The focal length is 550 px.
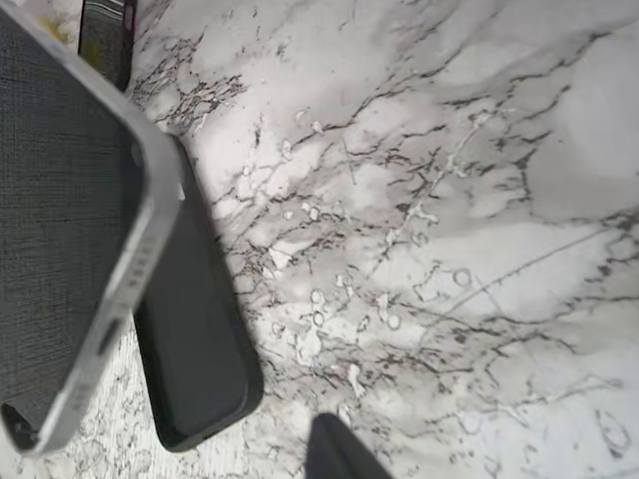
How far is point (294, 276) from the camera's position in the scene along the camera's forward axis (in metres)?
0.255

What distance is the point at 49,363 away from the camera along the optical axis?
0.102 metres

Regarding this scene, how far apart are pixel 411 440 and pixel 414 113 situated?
0.107 meters

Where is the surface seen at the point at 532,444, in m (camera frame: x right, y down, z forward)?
(0.054, 0.051, 0.196)

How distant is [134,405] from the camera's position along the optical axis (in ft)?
1.051

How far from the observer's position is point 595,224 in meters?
0.190

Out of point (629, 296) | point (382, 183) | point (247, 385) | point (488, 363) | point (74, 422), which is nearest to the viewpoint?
point (74, 422)

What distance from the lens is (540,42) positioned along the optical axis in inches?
7.90

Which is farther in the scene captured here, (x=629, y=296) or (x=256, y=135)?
(x=256, y=135)

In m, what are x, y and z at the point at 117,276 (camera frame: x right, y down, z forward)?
(-0.034, 0.007, 0.092)

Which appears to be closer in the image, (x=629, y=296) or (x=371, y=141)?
(x=629, y=296)

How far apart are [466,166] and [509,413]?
7.1 cm

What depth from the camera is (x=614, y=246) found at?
18.7 centimetres

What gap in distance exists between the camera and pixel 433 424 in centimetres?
21.3

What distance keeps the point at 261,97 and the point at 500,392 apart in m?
0.151

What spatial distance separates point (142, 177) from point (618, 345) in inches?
5.66

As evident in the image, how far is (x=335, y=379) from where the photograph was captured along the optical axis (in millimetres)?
238

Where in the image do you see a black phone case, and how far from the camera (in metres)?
[196,315], 0.288 metres
